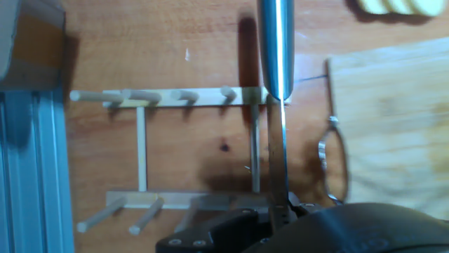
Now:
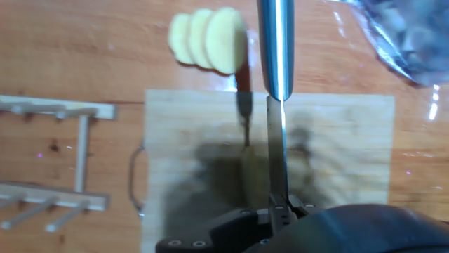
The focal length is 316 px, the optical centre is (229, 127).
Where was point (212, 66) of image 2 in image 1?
[414, 9]
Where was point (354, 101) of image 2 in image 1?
out of view
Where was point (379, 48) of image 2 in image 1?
out of view
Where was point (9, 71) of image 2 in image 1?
[160, 69]
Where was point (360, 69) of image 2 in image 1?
out of view
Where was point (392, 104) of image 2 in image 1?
out of view
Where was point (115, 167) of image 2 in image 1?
[298, 159]
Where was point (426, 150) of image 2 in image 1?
out of view
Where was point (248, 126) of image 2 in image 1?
out of view
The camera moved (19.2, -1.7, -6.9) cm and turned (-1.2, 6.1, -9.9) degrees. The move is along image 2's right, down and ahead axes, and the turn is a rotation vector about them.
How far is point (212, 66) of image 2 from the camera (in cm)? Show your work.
Same point in image 1: (414, 9)
Lens distortion: small
With the camera's turn undone = (414, 9) rotated by (1.2, -6.1, 9.9) degrees = (389, 38)
Parallax in x = 389 - 212 = 177 px
Pixels from centre = 389 - 229 = 160 px
Depth = (focal length × move right - pixels from centre × move ahead) / parallax = (316 × 19.2 - 160 × (-6.9)) / 177 = (6067.2 - (-1104)) / 177 = 7171.2 / 177 = 40.5 cm
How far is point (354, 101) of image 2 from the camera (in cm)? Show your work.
Same point in image 1: out of view, so can't triangulate
Estimated depth ≈ 42.5 cm
